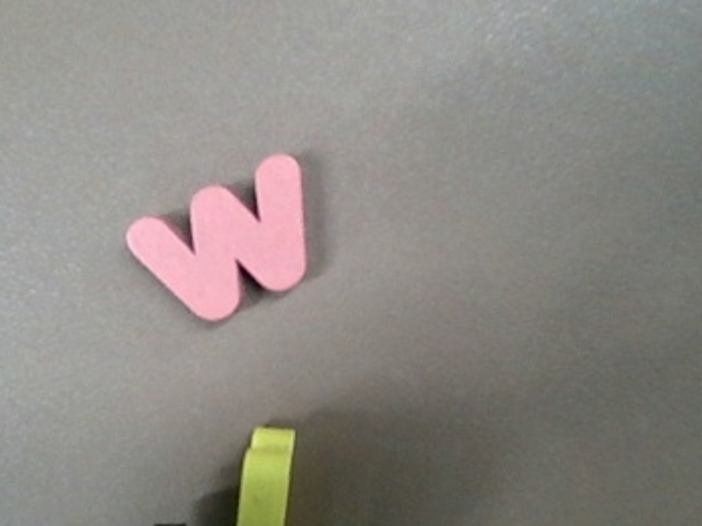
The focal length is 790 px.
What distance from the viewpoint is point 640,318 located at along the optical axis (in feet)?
0.516

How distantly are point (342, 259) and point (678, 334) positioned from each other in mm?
68

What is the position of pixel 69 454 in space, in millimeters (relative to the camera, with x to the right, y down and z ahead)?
(-59, 40, 158)

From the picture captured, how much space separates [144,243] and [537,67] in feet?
0.269

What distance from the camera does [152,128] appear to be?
0.505 feet

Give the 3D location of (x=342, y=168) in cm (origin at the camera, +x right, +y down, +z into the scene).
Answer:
(-0.2, -1.8, 15.5)

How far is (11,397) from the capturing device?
0.516 feet

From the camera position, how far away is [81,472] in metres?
0.158

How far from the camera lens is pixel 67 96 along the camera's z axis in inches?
6.03

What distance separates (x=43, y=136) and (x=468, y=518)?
0.115 meters

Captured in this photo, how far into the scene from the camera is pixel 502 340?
0.516ft

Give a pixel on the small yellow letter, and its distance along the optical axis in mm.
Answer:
[266, 506], 143 mm

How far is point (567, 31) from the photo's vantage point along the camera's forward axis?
0.154m

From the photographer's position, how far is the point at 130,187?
0.154m
